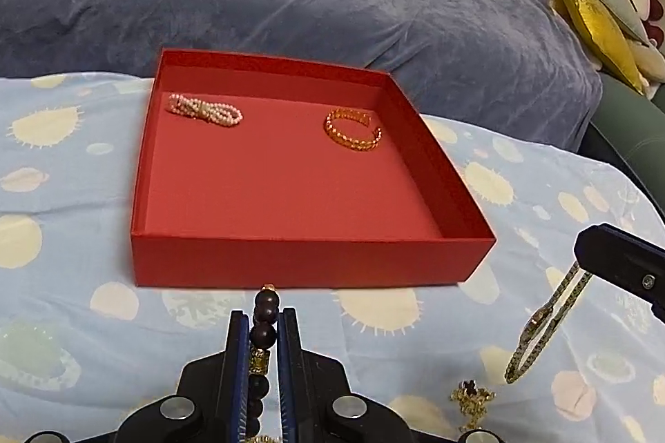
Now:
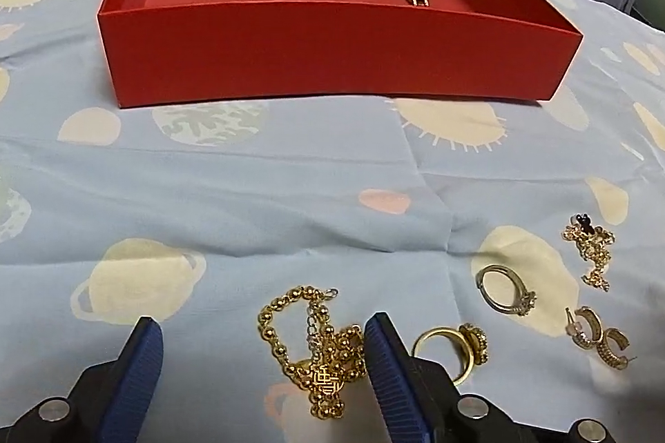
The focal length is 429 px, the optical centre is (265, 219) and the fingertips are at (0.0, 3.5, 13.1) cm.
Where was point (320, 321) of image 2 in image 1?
out of view
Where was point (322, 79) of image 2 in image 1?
[288, 278]
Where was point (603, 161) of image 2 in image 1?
[503, 329]
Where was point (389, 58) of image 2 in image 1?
[338, 269]
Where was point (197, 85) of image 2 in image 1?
[195, 276]
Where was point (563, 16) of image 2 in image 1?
[485, 218]
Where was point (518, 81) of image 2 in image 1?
[439, 273]
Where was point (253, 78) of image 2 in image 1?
[237, 276]
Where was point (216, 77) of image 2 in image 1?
[210, 273]
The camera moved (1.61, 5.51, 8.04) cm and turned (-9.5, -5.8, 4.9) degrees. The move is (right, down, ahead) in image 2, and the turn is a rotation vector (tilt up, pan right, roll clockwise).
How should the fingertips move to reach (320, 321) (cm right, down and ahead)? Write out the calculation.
Match in image 1: out of view, so can't triangulate
Estimated depth ≈ 13.2 cm
Right of the camera = (x − centre x) × depth / focal length = (320 − 265) × 13.2 / 429 = 1.7 cm
Down from the camera = (y − centre y) × depth / focal length = (321 − 219) × 13.2 / 429 = 3.1 cm
From the fingertips = (right, down, depth) − fingertips = (1.7, 3.1, 13.2) − (0.0, 3.5, 13.1) = (1.7, -0.4, 0.1) cm
Between the fingers? yes
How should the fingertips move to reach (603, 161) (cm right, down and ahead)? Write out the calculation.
Match in image 1: (503, 329)
Lens distortion: too large to triangulate
Estimated depth ≈ 19.1 cm
Right of the camera ≈ 19.7 cm
Down from the camera ≈ -3.4 cm
From the fingertips = (right, down, depth) − fingertips = (19.7, -3.4, 19.1) − (0.0, 3.5, 13.1) = (19.7, -6.9, 6.0) cm
Between the fingers? no
